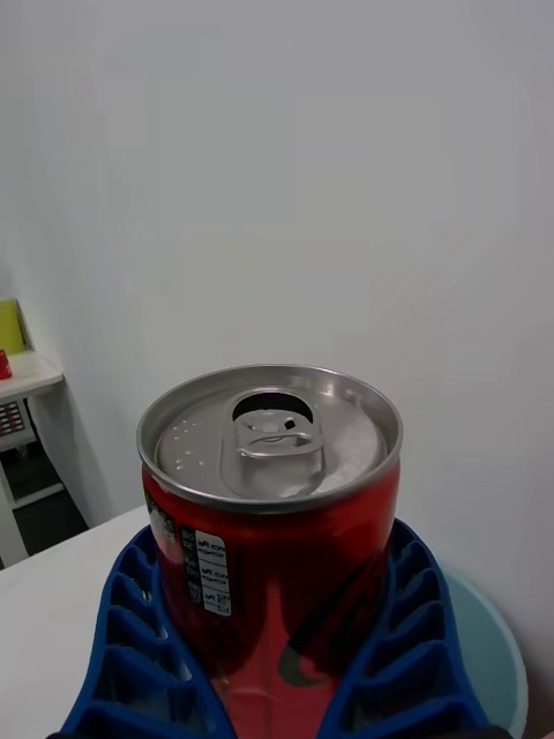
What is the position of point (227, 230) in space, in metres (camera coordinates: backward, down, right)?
(-0.423, -0.133, -0.041)

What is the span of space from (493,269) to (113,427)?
961 millimetres

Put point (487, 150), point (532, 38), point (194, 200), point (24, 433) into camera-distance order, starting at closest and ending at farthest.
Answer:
point (532, 38) < point (487, 150) < point (194, 200) < point (24, 433)

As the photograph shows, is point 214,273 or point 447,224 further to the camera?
point 214,273

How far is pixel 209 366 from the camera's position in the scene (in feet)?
1.763

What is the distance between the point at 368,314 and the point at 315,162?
11.1 centimetres

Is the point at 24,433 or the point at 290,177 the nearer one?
the point at 290,177

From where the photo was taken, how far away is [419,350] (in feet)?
0.919

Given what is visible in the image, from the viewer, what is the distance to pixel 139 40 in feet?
1.549

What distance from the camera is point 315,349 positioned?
14.31 inches

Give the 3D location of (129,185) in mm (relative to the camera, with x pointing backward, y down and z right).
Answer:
(-589, -245, -186)

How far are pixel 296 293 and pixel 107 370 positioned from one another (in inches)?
27.12

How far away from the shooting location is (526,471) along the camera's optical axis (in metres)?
0.243

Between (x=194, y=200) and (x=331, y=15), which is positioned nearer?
(x=331, y=15)

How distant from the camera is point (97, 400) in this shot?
110.7cm

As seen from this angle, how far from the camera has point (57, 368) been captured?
1.507 meters

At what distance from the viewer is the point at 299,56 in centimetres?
29.7

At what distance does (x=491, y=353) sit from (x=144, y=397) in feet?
2.098

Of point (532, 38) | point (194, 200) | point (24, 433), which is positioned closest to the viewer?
point (532, 38)

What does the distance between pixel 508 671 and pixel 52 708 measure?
18.90 inches

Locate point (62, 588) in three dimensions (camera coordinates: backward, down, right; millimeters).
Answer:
(-659, 317, -308)

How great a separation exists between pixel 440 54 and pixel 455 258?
99mm

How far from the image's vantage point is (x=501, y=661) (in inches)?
9.70
